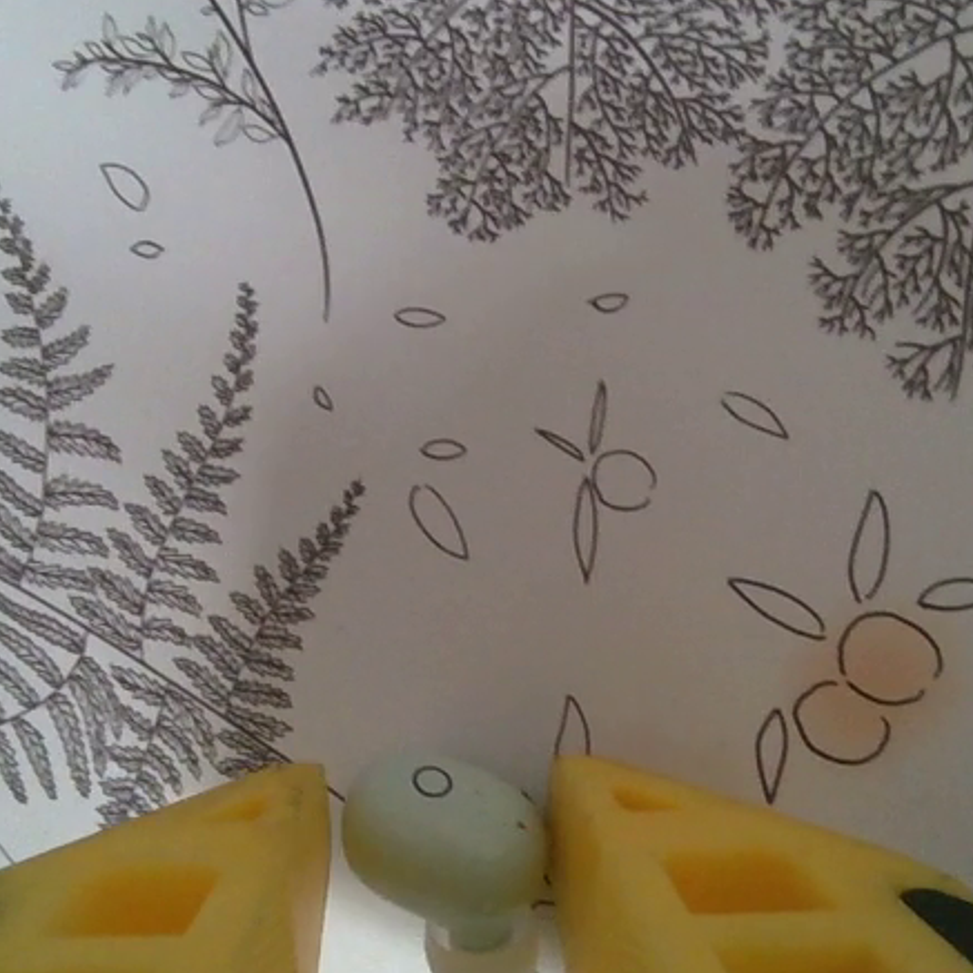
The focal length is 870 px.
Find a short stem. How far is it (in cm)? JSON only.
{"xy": [477, 956], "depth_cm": 9.2}
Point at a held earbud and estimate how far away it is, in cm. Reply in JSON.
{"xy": [435, 833], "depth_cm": 8.8}
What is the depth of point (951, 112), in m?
0.09
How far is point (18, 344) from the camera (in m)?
0.12
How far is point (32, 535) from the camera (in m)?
0.11
